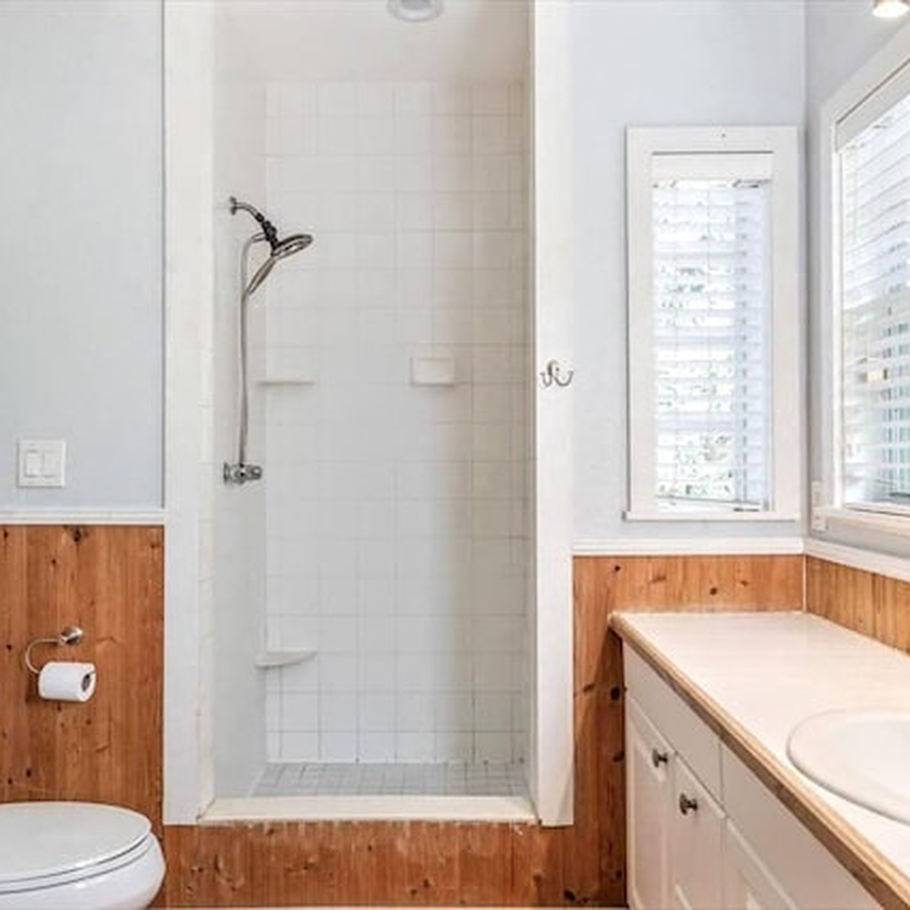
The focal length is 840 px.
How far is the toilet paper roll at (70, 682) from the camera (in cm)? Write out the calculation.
Edge pixels: (36, 681), (96, 681)
Actual span ≈ 14.5 cm
Span in the image = 96 − 36 = 60 px
Depth = focal length × actual span / span in the image = 840 × 14.5 / 60 = 203.0 cm
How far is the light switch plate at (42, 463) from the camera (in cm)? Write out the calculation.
Edge pixels: (17, 463), (67, 463)
Actual span ≈ 12.7 cm
Span in the image = 67 − 17 = 50 px
Depth = focal length × actual span / span in the image = 840 × 12.7 / 50 = 213.4 cm
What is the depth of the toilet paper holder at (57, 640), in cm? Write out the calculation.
Edge pixels: (26, 669), (81, 627)
Actual span ≈ 17.7 cm
Span in the image = √((81 − 26)² + (669 − 627)²) = 69 px
Depth = focal length × actual span / span in the image = 840 × 17.7 / 69 = 215.5 cm
